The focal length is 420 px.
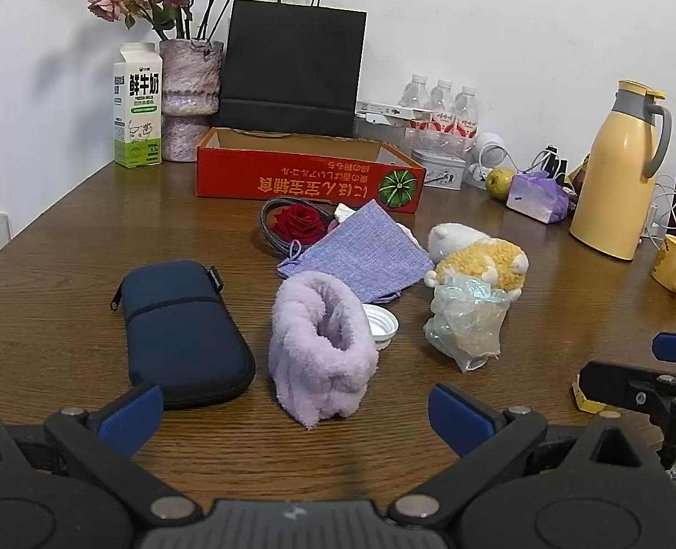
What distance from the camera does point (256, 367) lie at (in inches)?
10.16

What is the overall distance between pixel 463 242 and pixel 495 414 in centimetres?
31.6

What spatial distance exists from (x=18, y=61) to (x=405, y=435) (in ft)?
3.414

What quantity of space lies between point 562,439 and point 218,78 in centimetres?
79.5

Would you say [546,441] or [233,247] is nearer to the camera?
[546,441]

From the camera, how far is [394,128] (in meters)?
0.792

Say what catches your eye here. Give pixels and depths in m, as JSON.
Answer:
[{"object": "navy pouch", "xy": [187, 329], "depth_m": 0.237}]

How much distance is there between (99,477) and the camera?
0.198 ft

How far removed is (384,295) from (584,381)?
18.3 cm

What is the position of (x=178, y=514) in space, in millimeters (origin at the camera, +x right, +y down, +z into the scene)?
(-24, 38, 55)

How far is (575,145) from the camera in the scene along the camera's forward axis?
990mm

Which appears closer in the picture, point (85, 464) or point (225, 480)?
point (85, 464)

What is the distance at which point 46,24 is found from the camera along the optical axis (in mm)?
629

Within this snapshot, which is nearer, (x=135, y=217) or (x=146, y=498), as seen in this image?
(x=146, y=498)

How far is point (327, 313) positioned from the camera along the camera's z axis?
0.256 meters

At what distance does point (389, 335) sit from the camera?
29.1cm

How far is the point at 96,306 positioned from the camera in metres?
0.288

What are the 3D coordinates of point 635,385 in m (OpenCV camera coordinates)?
(0.204, 0.072, 0.223)
